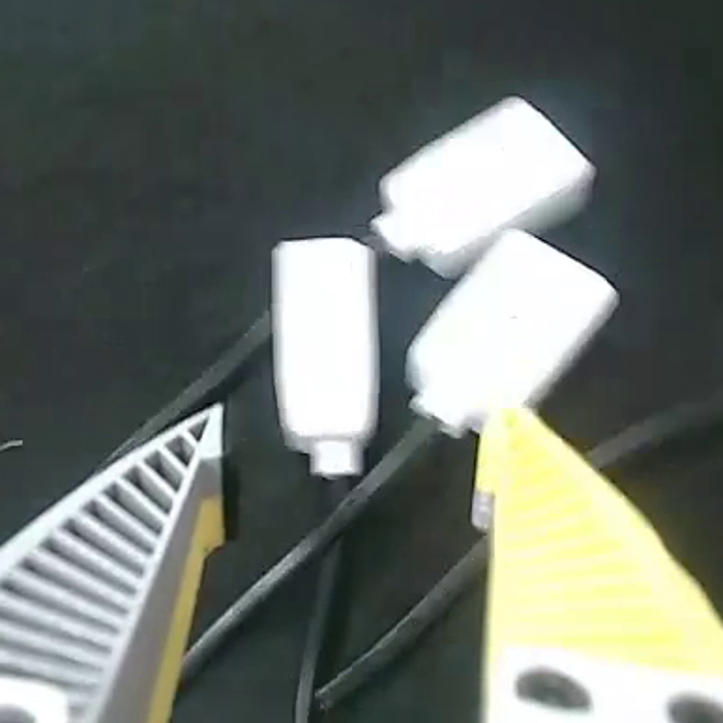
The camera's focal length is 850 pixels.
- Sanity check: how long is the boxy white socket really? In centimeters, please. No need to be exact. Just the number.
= 6
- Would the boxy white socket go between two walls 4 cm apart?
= yes
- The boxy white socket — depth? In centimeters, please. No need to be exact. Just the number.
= 21
